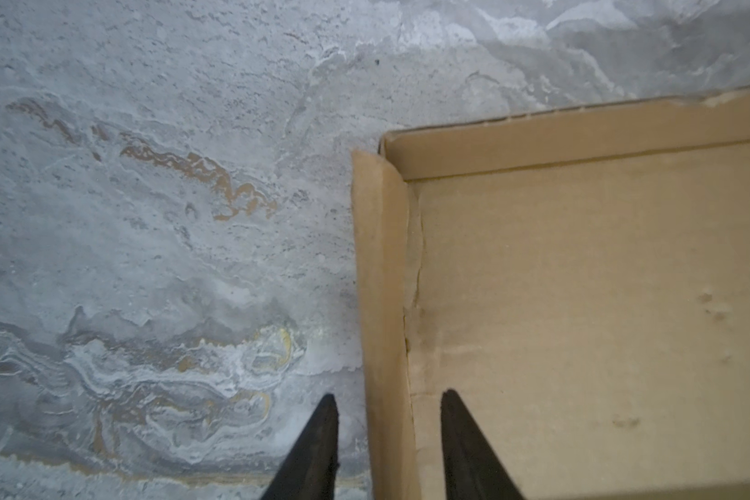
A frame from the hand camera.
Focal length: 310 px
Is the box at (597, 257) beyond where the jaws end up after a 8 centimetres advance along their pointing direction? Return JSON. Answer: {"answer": false}
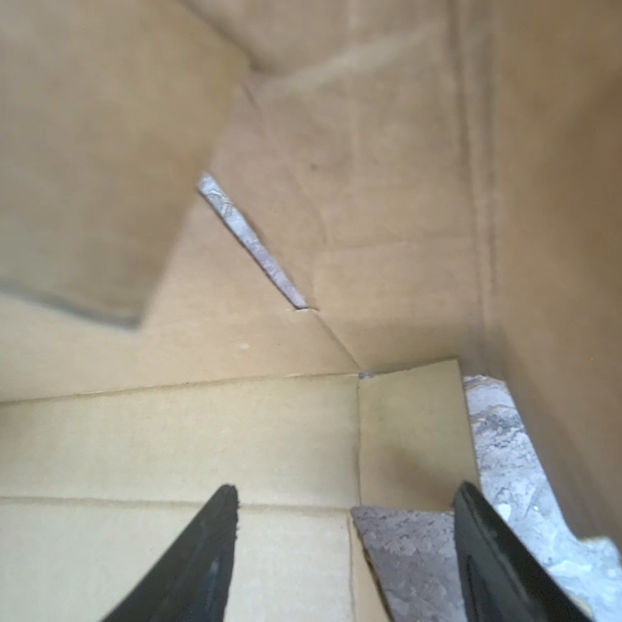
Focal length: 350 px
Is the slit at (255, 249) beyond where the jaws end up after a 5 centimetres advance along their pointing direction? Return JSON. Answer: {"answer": false}
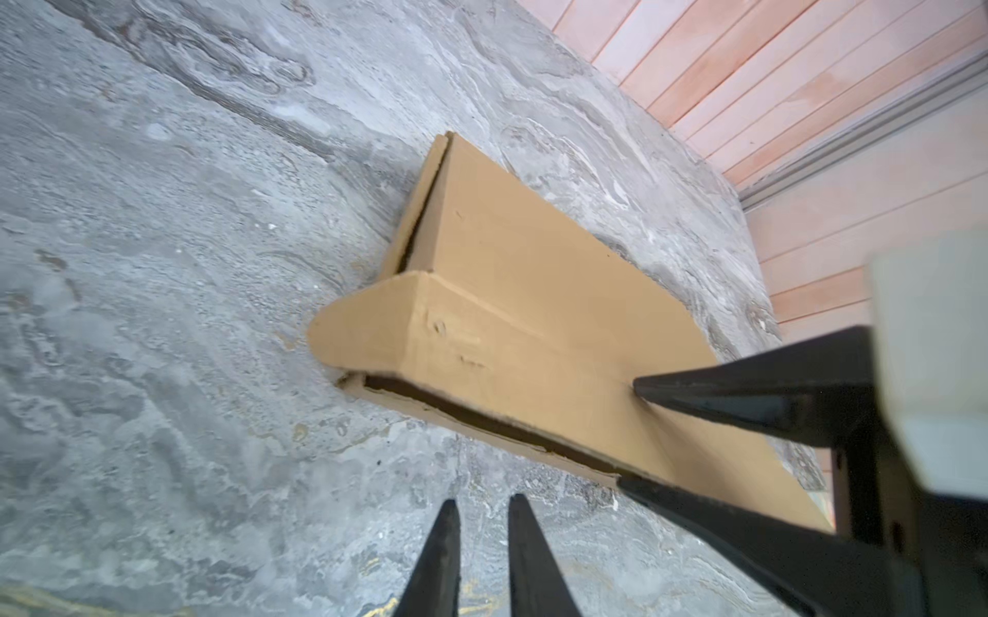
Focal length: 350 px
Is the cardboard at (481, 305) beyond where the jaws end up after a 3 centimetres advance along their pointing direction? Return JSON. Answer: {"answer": true}
